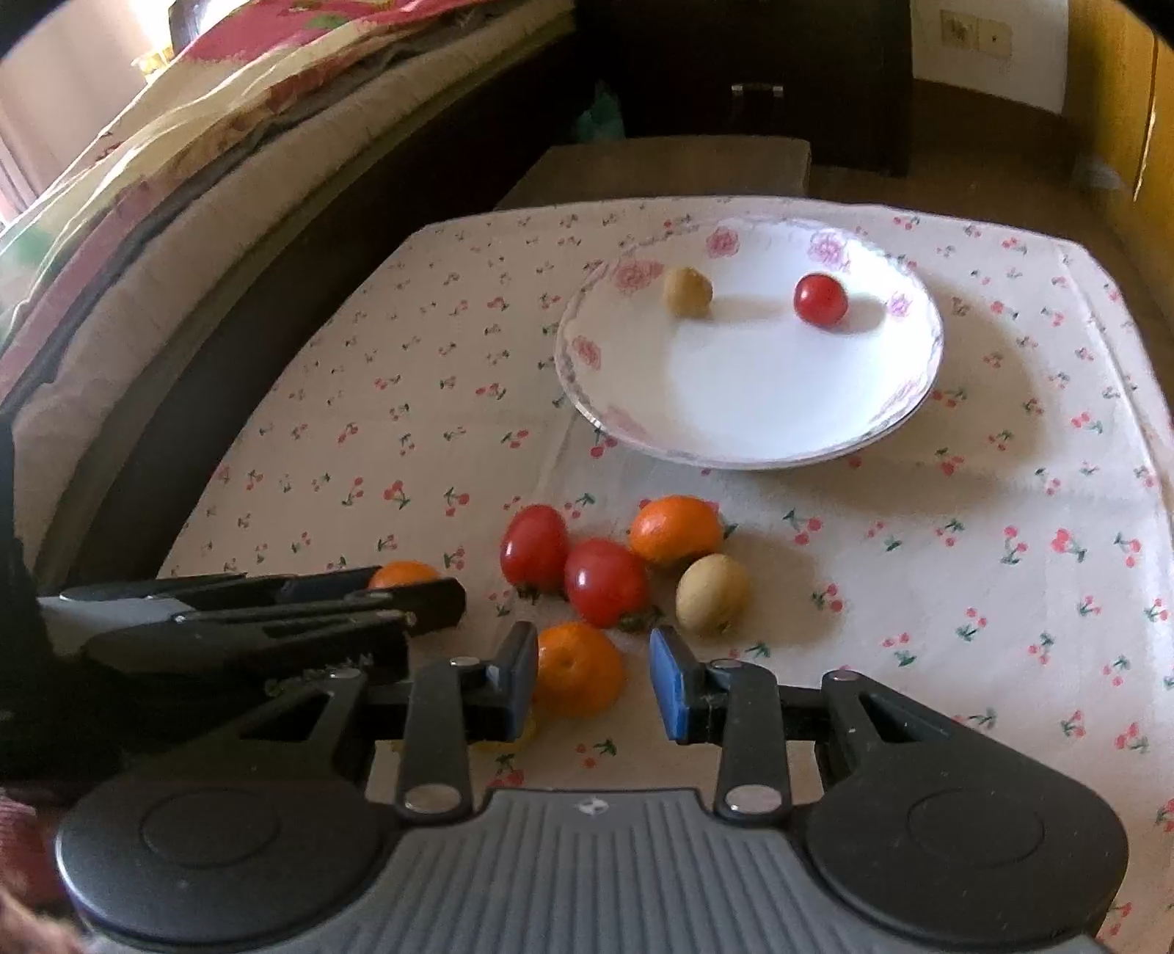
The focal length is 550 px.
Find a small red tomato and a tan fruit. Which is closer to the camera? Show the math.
Small red tomato: at (821, 299), depth ≈ 24.2 cm
Tan fruit: at (711, 584), depth ≈ 18.5 cm
Compare the depths: 18.5 < 24.2
Answer: tan fruit
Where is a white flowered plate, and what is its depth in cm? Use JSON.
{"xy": [734, 411], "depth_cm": 24.4}
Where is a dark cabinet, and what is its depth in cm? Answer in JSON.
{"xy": [748, 74], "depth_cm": 69.8}
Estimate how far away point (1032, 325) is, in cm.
22.6
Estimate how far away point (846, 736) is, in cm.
6.7
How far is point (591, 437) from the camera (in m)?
0.263
